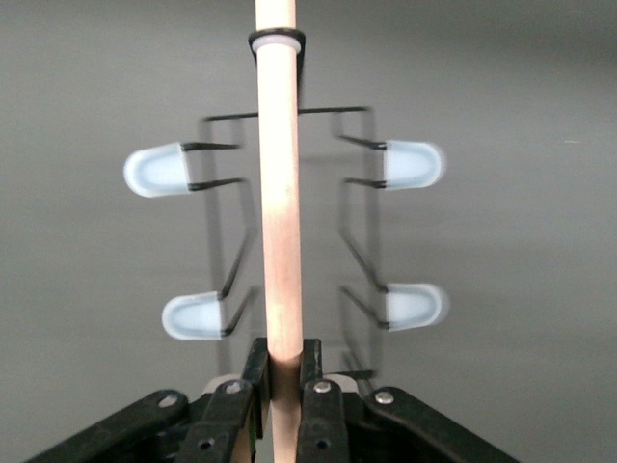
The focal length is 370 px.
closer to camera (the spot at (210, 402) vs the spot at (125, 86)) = the spot at (210, 402)
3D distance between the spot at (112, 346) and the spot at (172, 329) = 43.3 cm
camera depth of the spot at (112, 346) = 52.1 cm
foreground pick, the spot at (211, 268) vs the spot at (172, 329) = the spot at (172, 329)
